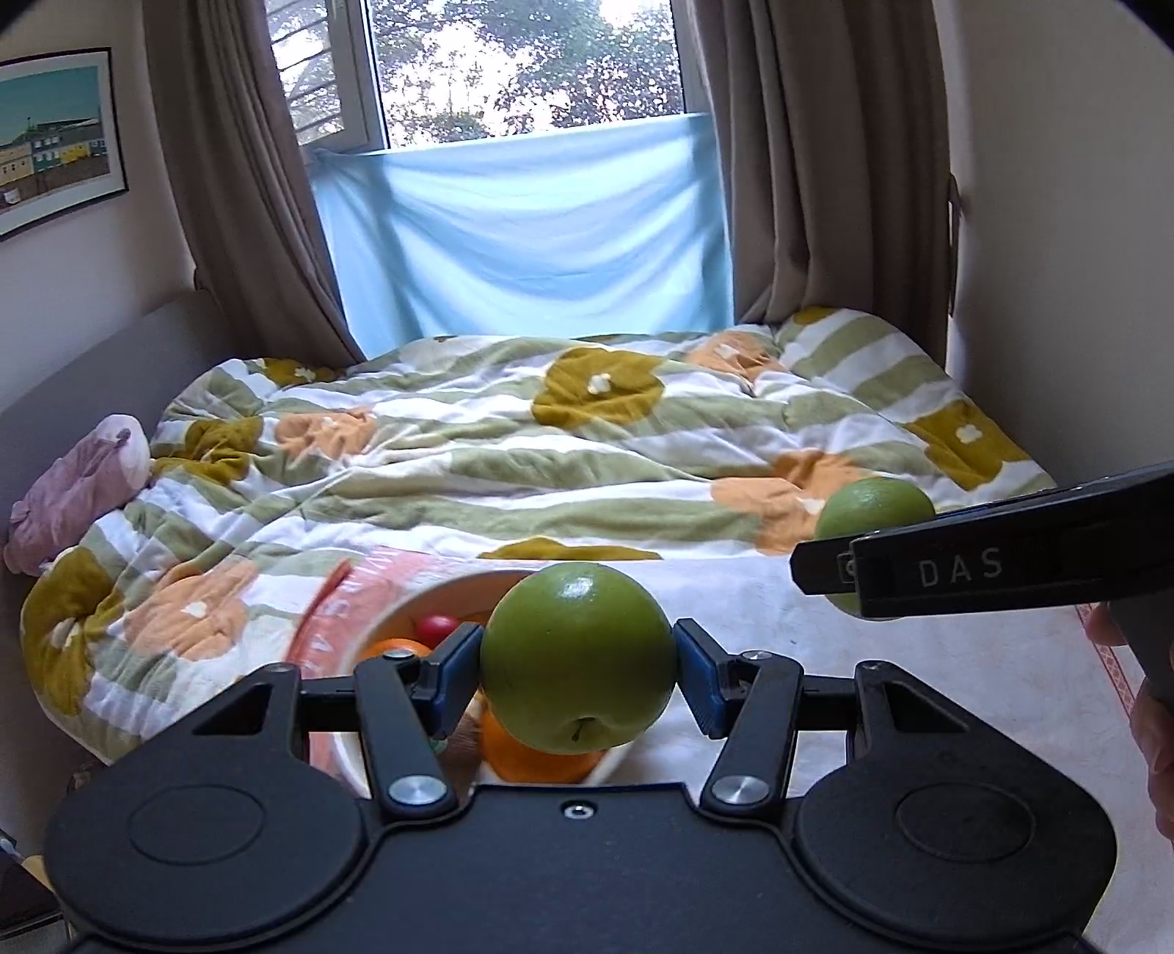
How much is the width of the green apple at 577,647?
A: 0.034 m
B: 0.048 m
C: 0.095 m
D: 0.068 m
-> B
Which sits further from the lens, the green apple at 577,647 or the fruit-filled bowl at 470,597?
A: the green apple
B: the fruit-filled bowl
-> B
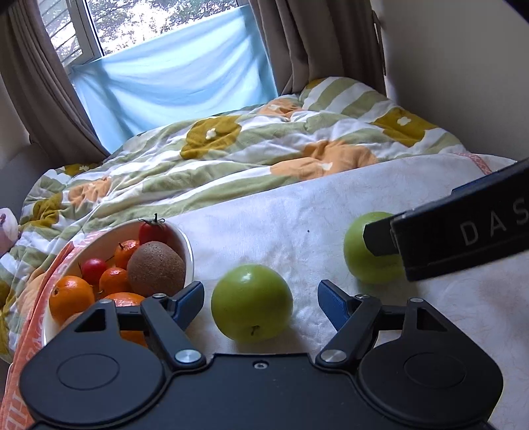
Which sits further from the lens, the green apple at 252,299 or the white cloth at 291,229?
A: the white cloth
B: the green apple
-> A
